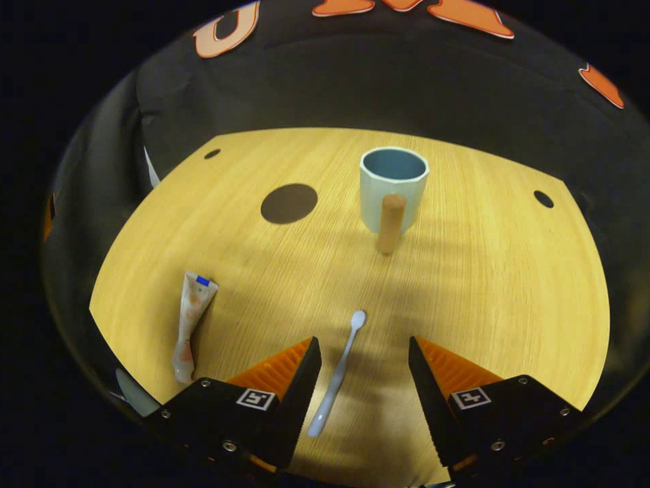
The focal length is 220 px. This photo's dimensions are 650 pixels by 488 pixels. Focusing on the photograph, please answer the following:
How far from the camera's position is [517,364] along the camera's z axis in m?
0.121

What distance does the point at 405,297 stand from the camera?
0.641ft

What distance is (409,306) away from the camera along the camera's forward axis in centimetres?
18.9

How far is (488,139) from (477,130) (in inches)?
1.32

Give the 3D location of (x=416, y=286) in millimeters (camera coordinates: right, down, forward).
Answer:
(91, 48, 200)

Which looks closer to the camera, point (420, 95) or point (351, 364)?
point (351, 364)

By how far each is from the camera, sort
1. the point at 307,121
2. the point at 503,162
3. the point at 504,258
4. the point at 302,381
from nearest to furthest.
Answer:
the point at 302,381, the point at 504,258, the point at 503,162, the point at 307,121

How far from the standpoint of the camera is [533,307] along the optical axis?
0.495 feet

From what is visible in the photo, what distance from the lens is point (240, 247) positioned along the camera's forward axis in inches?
10.34

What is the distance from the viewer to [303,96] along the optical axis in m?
0.373

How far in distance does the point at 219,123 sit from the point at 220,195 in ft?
1.243

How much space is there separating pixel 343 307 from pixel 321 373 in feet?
0.252

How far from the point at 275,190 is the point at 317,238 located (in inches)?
5.02

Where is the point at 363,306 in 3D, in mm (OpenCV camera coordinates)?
(35, 68, 198)

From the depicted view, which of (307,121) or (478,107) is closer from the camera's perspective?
(478,107)

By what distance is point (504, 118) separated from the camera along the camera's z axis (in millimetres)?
225

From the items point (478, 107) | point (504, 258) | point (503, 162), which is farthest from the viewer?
point (503, 162)

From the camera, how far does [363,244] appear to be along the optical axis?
23.9 cm

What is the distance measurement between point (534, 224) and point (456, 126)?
253 mm

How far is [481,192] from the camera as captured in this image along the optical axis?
266 millimetres

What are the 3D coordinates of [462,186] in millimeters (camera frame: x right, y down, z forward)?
(208, -104, 278)

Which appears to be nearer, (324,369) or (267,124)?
(324,369)

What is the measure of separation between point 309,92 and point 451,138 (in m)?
0.318
